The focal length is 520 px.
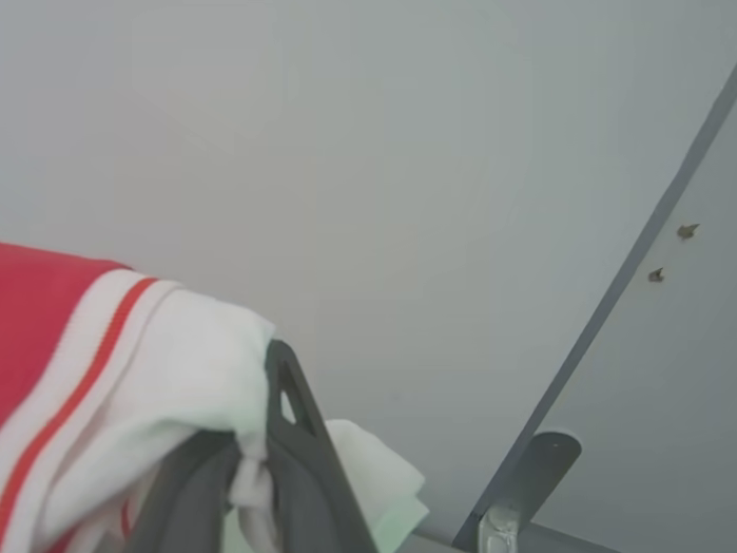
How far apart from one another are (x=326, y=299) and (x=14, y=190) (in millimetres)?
248

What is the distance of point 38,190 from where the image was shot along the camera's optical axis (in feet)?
1.119

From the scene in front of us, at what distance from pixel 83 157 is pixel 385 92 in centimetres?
20.4

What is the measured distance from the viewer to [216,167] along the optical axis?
1.076ft

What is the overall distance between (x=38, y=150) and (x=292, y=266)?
198 mm

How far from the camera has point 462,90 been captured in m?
0.309

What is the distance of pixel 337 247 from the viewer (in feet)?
1.181

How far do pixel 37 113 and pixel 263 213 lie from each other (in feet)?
0.546

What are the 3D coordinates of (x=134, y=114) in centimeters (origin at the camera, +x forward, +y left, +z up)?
(30.8, 14.7, 10.3)

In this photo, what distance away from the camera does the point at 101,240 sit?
366 mm

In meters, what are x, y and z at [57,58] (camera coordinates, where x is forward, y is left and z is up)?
(0.286, 0.190, 0.136)

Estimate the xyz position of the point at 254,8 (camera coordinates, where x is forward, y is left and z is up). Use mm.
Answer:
(280, 62, 149)

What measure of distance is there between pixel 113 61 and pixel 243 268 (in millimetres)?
164

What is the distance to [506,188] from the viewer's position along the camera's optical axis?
33.8 cm

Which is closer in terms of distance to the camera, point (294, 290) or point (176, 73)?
point (176, 73)

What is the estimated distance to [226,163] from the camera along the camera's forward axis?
1.070ft

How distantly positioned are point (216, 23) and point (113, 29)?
63 millimetres

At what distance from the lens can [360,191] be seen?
1.103 ft

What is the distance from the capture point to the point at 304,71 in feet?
0.968
